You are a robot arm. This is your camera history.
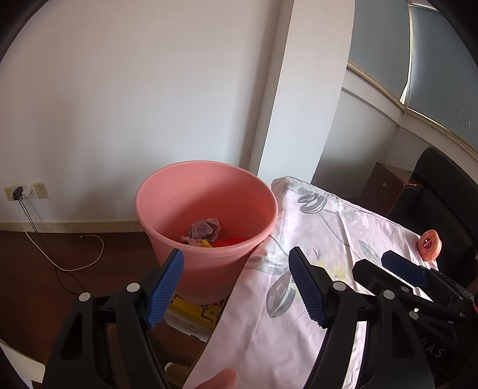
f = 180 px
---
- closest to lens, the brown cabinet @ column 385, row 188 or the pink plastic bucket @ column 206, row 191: the pink plastic bucket
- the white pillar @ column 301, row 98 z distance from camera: 0.528 m
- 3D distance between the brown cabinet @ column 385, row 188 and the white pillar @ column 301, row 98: 0.527 m
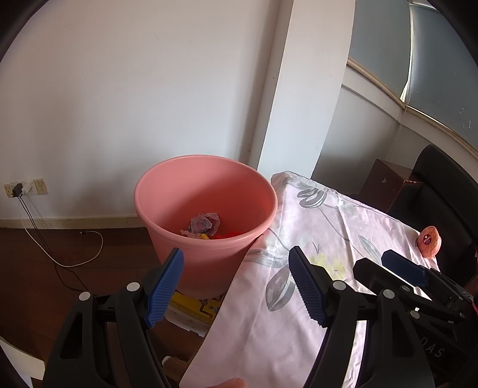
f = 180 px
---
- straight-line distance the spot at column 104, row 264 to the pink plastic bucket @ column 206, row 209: 0.586 m
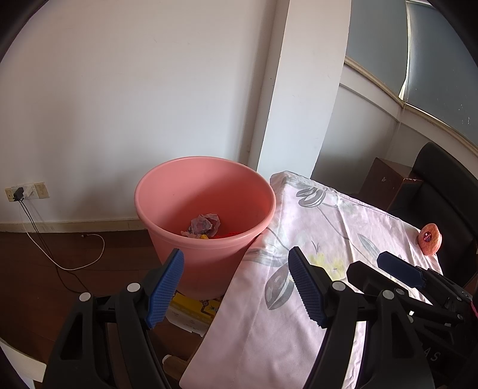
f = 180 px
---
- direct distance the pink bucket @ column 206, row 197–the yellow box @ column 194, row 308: 0.250 m
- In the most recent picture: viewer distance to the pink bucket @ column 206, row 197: 0.413 m
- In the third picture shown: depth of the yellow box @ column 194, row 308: 0.345 m
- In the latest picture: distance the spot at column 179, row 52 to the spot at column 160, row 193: 0.486 m
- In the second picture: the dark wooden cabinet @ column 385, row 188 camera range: 0.615 m
